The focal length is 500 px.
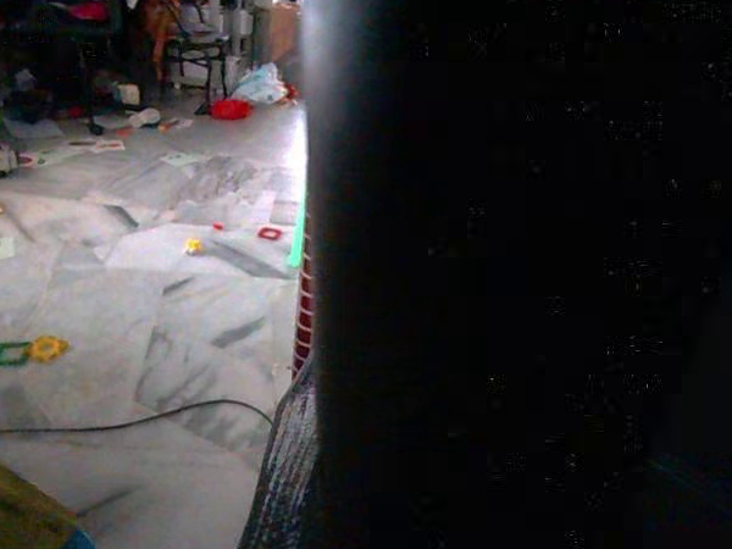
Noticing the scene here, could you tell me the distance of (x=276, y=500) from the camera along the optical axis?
0.224ft

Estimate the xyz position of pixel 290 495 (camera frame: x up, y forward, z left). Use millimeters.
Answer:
(-30, 66, 10)

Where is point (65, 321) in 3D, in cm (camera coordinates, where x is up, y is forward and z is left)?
(-10.7, 114.1, 68.6)

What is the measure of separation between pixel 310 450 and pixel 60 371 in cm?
113.9

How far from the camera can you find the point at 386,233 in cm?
5.5

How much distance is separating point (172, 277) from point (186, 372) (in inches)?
14.43

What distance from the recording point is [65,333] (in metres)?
1.107

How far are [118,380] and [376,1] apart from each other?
1.115m

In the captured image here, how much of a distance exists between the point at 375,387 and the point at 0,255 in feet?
5.230

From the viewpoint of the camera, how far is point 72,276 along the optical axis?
1.283 metres

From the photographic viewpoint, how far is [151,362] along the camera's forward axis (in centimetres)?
106.3

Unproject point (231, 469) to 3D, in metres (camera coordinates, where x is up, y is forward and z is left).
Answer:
(-0.343, 0.880, 0.237)

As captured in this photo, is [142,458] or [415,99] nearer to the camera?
[415,99]

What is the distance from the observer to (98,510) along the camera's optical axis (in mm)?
804

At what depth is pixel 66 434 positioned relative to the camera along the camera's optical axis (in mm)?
900

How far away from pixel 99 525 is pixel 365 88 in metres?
0.943

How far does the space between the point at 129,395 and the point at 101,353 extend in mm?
149

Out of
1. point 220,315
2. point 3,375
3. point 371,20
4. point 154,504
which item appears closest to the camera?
point 371,20

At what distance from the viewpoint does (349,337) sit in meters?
0.058

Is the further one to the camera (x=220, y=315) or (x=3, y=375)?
(x=220, y=315)

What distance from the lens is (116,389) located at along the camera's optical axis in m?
0.993

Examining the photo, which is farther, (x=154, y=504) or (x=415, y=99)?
(x=154, y=504)

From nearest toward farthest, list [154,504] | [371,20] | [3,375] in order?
1. [371,20]
2. [154,504]
3. [3,375]
